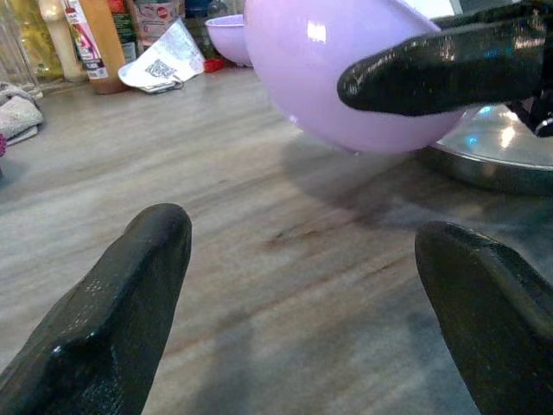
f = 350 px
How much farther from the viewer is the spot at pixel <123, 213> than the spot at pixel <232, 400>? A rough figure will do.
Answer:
4 inches.
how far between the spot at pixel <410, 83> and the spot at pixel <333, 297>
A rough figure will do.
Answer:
4 inches.
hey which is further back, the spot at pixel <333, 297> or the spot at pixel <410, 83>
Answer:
The spot at pixel <333, 297>.
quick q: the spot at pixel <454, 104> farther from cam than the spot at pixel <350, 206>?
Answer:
Nope.
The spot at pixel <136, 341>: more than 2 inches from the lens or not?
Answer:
Yep.
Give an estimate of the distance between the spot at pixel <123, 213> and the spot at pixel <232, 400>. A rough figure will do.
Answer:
6 inches.
